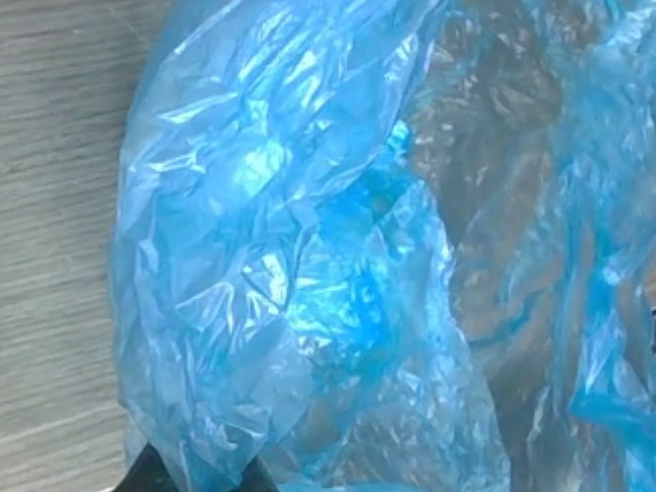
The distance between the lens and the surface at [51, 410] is 28.2 cm.
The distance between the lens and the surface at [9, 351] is 27.6 cm.
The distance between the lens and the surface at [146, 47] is 29.9 cm.
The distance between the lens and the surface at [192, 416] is 11.0 cm.
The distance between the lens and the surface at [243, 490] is 10.8 cm.
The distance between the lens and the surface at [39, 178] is 28.2 cm.
